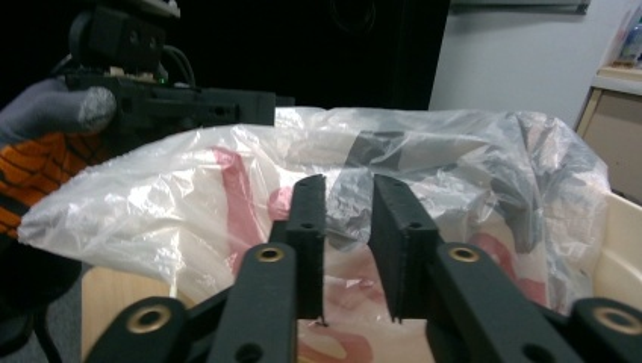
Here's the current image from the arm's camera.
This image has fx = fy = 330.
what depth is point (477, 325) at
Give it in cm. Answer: 5.2cm
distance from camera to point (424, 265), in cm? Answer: 7.6cm
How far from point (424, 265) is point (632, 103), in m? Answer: 1.520m
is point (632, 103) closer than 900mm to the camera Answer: No
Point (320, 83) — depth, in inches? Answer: 62.0in
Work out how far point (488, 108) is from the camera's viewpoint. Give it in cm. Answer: 154.4cm
